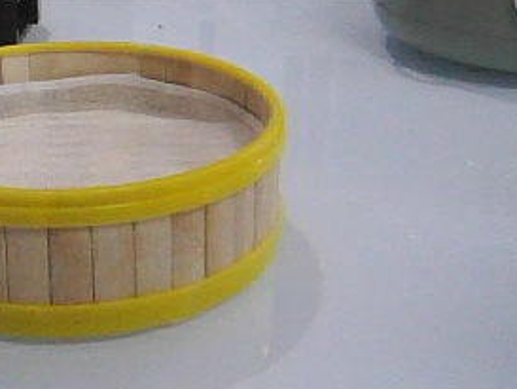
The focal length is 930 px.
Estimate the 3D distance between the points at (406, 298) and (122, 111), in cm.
21.4
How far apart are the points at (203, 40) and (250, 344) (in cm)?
46.3
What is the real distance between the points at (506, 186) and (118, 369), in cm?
27.9
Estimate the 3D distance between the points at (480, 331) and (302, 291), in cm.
8.0
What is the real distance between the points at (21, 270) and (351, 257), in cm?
17.7
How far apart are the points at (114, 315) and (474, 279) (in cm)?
18.3
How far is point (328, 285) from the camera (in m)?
0.447
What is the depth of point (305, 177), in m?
0.554
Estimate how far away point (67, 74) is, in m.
0.577
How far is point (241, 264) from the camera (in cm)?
42.6
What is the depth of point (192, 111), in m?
0.554
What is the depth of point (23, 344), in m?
0.401
